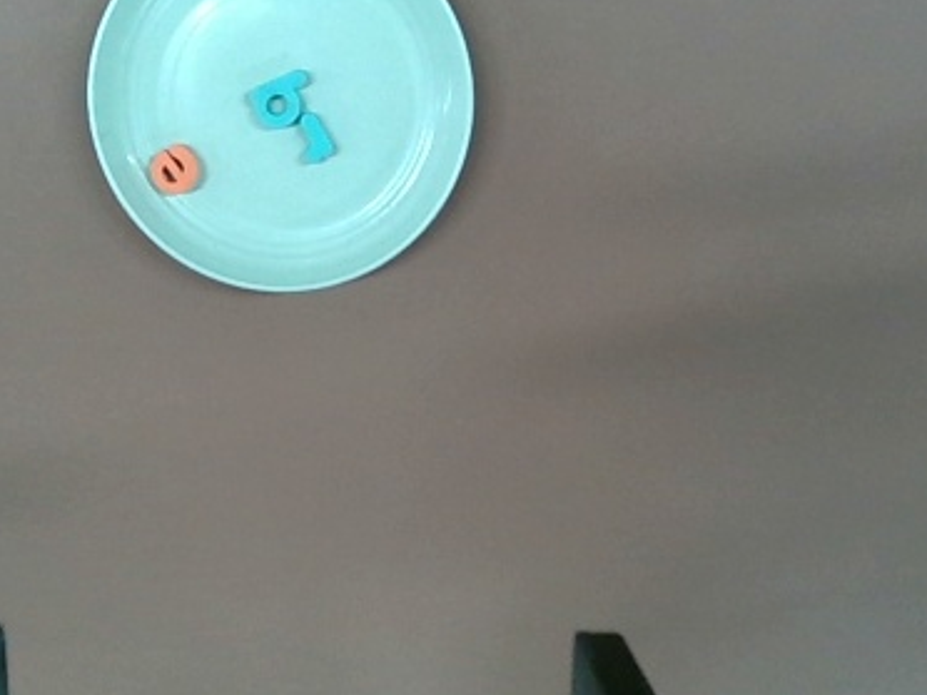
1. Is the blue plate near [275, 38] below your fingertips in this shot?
no
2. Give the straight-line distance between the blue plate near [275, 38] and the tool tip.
0.400 meters
